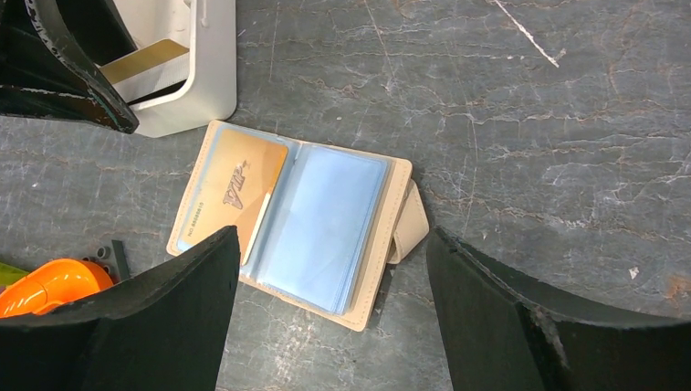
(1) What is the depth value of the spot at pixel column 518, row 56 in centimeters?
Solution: 24.4
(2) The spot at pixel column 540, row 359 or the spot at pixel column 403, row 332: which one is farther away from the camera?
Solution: spot at pixel column 403, row 332
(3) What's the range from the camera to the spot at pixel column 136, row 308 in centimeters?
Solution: 7.4
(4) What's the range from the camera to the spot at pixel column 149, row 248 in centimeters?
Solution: 29.6
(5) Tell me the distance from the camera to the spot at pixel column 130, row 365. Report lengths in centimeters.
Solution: 7.0
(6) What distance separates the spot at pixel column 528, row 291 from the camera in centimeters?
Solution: 8.6
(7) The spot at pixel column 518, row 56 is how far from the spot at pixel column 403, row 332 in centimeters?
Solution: 18.1
